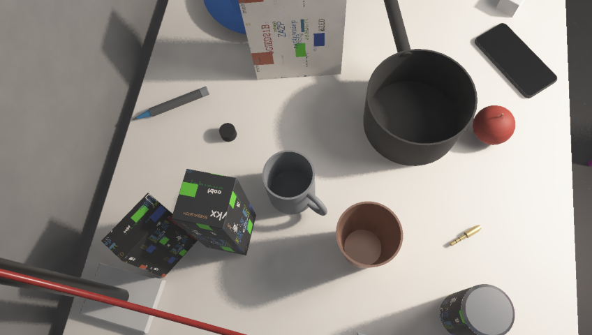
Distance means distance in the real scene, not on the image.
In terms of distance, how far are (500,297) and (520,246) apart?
0.568 feet

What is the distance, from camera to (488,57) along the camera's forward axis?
2.769 feet

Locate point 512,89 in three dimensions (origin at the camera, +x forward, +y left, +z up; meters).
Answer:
(0.822, -0.385, 0.138)

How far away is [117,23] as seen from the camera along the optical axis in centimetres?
81.2

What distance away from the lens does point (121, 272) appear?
72.9 cm

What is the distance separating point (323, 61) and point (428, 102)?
0.200 m

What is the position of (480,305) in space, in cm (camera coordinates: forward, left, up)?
(58.5, -23.3, -17.4)

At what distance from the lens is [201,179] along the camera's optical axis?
23.14 inches

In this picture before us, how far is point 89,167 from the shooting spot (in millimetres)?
786

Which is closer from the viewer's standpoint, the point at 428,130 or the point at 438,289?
the point at 438,289

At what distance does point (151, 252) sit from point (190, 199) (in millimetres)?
116

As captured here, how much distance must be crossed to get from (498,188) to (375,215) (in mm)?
233

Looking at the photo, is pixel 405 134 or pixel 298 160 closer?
pixel 298 160

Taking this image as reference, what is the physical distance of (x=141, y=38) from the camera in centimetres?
90.7

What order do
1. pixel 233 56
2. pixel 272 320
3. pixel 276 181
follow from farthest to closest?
pixel 233 56, pixel 276 181, pixel 272 320

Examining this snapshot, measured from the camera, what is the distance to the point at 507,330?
0.574m

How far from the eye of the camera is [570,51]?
1.685 m
